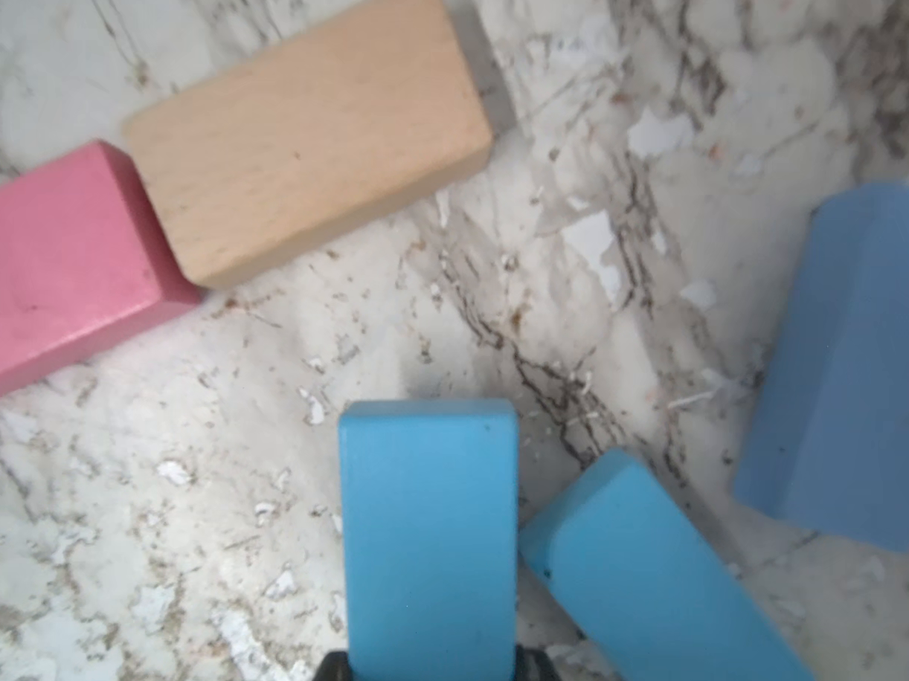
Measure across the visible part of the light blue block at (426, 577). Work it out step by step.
Physical size ≈ 2.8 cm
Opposite edges: (346, 577), (515, 577)
Size in pixels = 515 - 346 = 169 px
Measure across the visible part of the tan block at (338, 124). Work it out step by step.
Physical size ≈ 5.9 cm
Opposite edges: (155, 210), (466, 65)
Size in pixels = √((466 - 155)² + (210 - 65)²) = 343 px
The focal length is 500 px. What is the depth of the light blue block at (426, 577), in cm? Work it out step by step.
Depth = focal length × physical size / size in pixels = 500 × 2.8 / 169 = 8.3 cm
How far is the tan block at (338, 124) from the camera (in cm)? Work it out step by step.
Depth = focal length × physical size / size in pixels = 500 × 5.9 / 343 = 8.6 cm
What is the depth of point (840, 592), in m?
0.11
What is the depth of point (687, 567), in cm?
9.7
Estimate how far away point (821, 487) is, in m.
0.09
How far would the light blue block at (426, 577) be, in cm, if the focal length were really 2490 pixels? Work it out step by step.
Depth = focal length × physical size / size in pixels = 2490 × 2.8 / 169 = 41.3 cm
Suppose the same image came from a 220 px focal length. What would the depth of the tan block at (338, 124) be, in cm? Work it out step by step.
Depth = focal length × physical size / size in pixels = 220 × 5.9 / 343 = 3.8 cm
